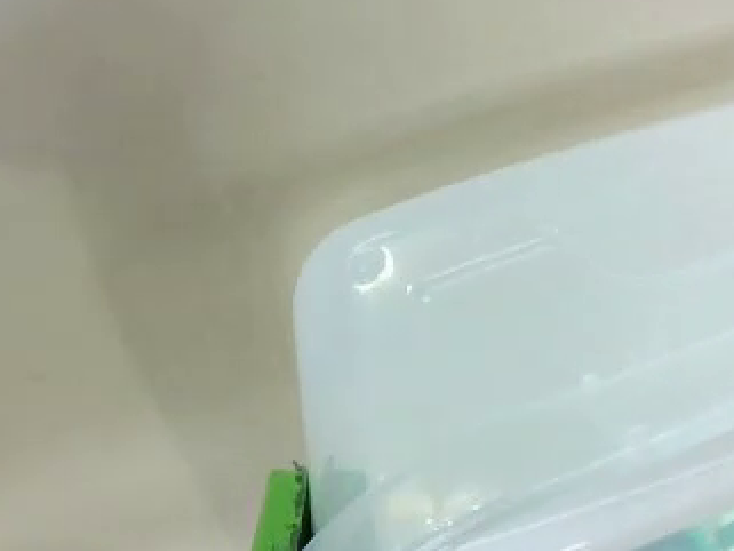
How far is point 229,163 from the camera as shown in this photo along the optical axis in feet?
0.583

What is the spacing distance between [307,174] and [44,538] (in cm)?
13.0

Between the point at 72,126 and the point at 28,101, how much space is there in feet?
0.035

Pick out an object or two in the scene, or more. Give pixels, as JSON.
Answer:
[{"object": "clear tub", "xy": [632, 316]}]

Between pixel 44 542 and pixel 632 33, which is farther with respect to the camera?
pixel 44 542

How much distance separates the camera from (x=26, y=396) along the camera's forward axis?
19.2 centimetres

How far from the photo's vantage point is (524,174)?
201 mm

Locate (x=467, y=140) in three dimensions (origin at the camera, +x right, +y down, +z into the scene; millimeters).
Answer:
(24, -31, 192)

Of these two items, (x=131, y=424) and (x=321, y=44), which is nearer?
(x=321, y=44)

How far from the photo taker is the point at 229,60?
16.6 cm

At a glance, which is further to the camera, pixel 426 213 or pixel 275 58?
pixel 426 213

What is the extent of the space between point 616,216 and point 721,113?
4.2cm

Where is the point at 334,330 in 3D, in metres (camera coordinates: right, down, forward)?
(-0.008, 0.013, 0.203)

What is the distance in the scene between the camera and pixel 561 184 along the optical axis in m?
0.206

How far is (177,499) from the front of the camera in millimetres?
223

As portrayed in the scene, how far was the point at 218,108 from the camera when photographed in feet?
0.560

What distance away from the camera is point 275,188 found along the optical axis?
18.4 cm
